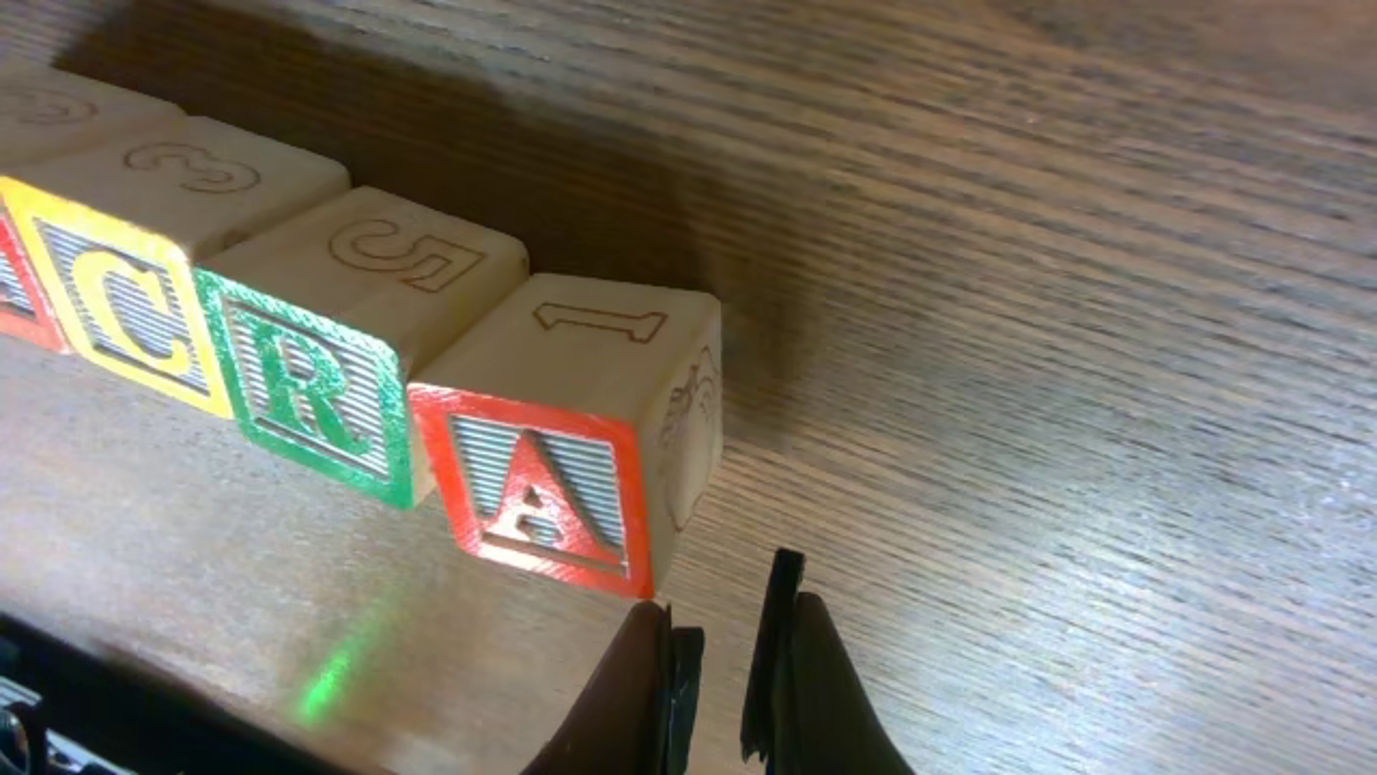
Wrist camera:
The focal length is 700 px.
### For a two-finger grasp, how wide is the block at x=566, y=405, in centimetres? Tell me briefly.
Measured across, the block at x=566, y=405 comes to 4.3 centimeters.

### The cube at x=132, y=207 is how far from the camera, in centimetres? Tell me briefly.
The z-distance from the camera to the cube at x=132, y=207 is 8.7 centimeters.

